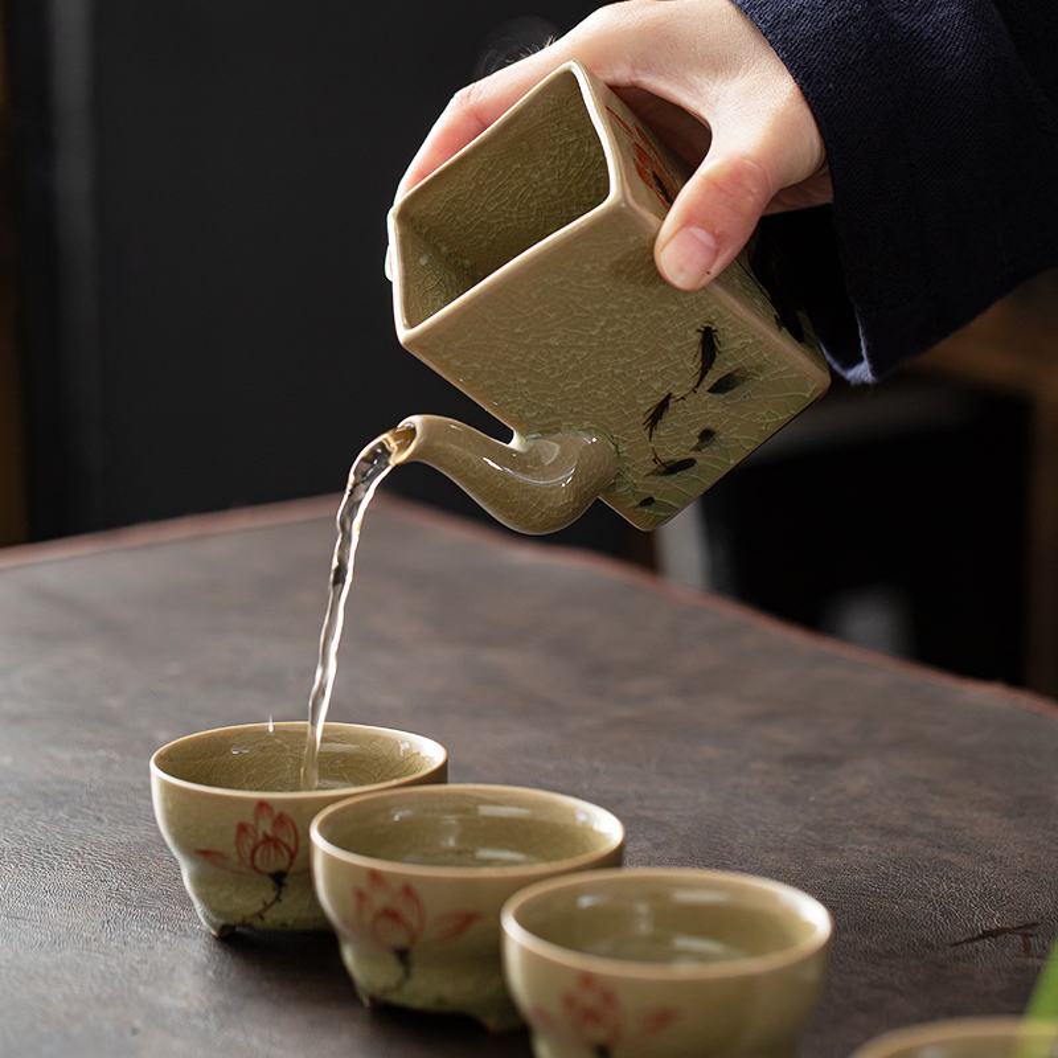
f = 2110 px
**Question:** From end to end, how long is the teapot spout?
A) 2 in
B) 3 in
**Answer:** A

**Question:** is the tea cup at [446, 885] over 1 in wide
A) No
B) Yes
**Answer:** B

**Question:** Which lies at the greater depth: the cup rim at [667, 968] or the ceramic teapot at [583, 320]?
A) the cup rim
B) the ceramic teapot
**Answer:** B

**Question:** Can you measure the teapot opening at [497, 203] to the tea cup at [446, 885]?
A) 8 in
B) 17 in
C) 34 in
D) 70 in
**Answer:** A

